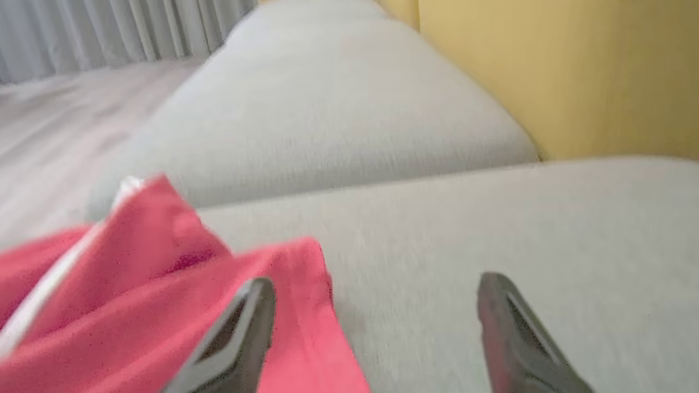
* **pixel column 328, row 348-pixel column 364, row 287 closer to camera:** pixel column 328, row 348
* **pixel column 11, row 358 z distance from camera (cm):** 17.9
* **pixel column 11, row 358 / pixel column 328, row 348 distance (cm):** 11.6
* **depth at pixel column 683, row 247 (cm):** 29.0
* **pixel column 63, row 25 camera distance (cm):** 345.5
